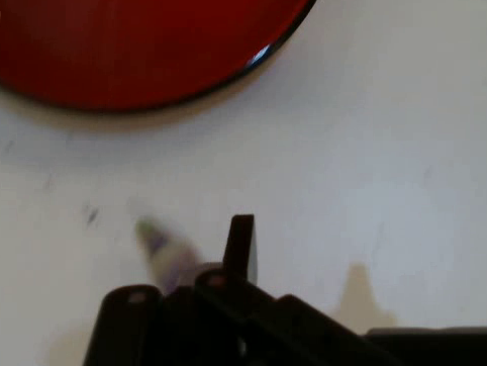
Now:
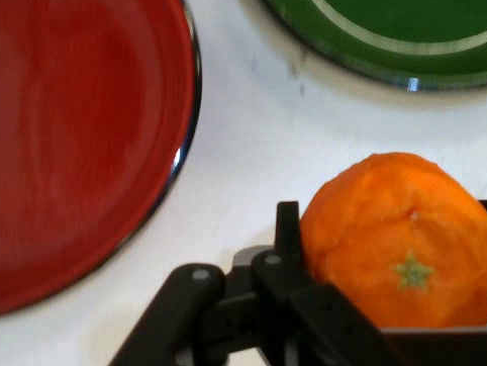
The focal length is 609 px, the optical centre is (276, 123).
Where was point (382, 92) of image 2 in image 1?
out of view
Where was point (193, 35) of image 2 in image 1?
out of view
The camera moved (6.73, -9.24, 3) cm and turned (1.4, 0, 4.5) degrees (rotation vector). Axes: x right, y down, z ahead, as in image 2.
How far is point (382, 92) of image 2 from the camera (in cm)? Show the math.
Same point in image 1: out of view, so can't triangulate
Estimated depth ≈ 35.0 cm
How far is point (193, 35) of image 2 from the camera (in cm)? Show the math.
Same point in image 1: out of view, so can't triangulate
Estimated depth ≈ 32.5 cm
